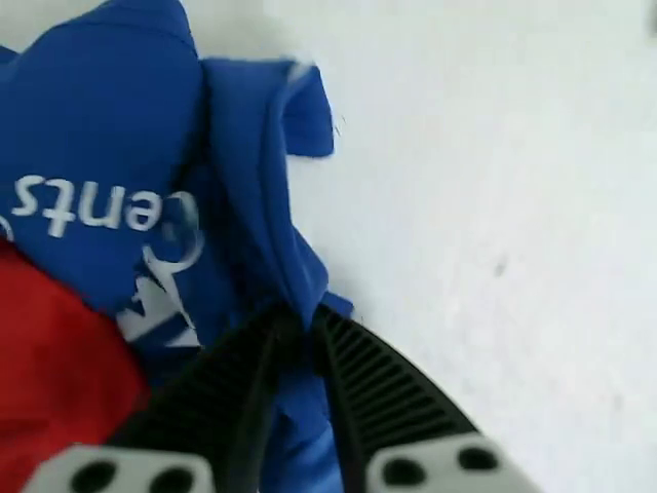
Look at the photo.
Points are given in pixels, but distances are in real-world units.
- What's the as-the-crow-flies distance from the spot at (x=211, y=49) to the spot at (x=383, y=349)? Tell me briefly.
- roughly 15.4 centimeters
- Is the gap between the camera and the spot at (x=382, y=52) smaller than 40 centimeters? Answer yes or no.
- yes
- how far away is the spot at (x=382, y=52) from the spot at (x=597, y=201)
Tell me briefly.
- 11.2 centimeters
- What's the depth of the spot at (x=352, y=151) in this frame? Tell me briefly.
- Estimated at 20.1 centimeters.
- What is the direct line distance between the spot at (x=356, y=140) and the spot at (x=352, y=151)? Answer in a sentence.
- I get 0.5 centimeters.
